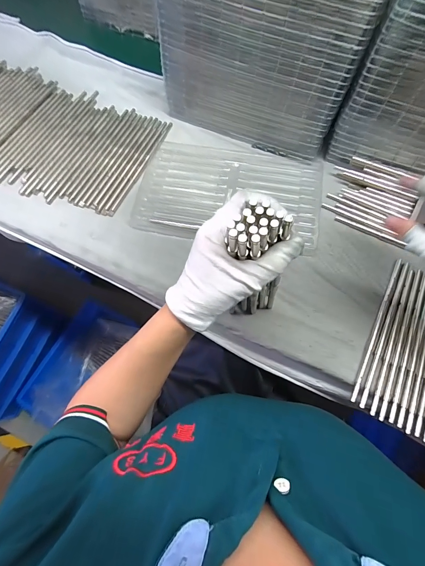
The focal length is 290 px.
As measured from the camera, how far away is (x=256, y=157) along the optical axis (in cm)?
50.1

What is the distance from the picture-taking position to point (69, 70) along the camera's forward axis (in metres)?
0.57

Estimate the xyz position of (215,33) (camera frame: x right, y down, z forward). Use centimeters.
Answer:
(0.4, -33.5, 39.5)

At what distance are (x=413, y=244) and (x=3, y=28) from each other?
865 millimetres

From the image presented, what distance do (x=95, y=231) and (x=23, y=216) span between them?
0.386ft

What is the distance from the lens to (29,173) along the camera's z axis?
0.49 metres

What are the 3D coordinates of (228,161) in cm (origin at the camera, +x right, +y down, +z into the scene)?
(2.7, -20.6, 49.9)

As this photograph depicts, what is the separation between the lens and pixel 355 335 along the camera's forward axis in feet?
1.27

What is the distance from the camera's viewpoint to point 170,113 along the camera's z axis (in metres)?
0.54

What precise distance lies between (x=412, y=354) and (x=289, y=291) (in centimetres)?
17.1

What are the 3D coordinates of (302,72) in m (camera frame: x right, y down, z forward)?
(0.120, -0.280, 0.392)

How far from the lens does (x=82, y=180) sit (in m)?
0.48

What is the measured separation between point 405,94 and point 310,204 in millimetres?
170

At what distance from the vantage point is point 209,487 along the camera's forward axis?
199 millimetres

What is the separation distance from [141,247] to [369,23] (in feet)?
1.27

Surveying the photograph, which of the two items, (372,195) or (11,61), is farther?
(11,61)

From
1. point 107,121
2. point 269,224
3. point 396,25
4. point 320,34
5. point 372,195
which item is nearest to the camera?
point 269,224

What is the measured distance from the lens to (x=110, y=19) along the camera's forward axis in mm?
618

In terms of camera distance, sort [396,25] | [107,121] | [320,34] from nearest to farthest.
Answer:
[396,25] → [320,34] → [107,121]

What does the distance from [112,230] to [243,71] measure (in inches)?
11.81

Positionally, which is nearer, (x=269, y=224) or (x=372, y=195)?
(x=269, y=224)

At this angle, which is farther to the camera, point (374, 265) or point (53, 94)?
point (53, 94)

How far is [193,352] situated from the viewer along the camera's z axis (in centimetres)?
44.7
